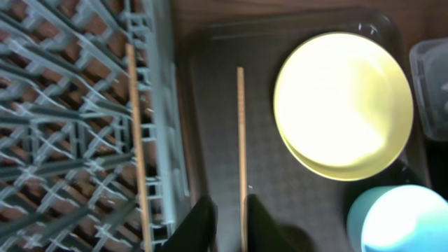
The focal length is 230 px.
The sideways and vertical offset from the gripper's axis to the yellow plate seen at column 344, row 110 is 0.158 m to the right and 0.041 m down.
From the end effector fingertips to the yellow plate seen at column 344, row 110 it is 0.264 m.
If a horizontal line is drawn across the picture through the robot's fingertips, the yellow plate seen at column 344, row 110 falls above it.
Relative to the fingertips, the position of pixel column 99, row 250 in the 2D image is lower.
